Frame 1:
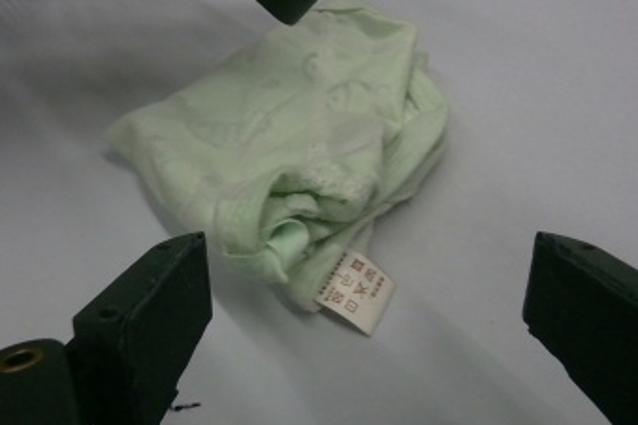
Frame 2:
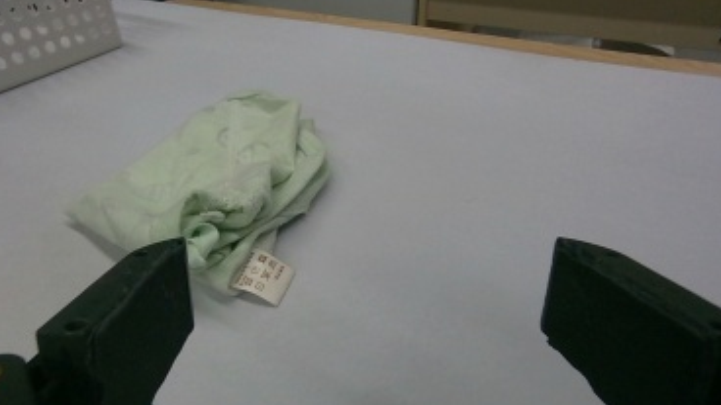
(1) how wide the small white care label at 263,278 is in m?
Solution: 0.022 m
